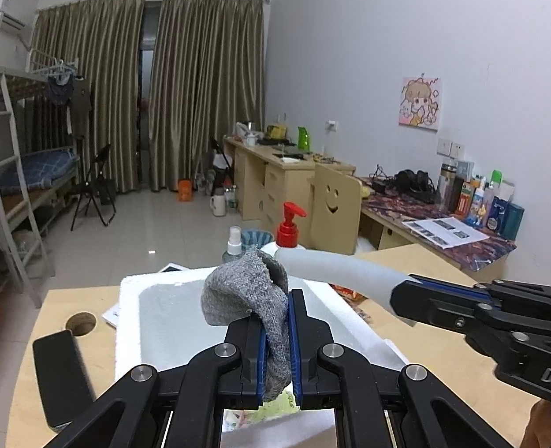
Operator: What's the distance between the grey knitted sock at (249, 295) and the small spray bottle at (232, 244) in cm? Answer in a sentence.
Robot: They're about 32.0 centimeters apart.
Operator: Give me the depth of point (446, 325). Answer in cm. Tell me briefly.
Robot: 9.6 centimeters.
Operator: What's the range from the camera to the small spray bottle at (232, 244) in cm? Tell me briefly.
Robot: Depth: 40.3 centimeters.
Operator: Can you measure the white foam box at (130, 317) to point (173, 174) in cm? Tell me briefly.
Robot: Straight line: 331.6 centimeters.
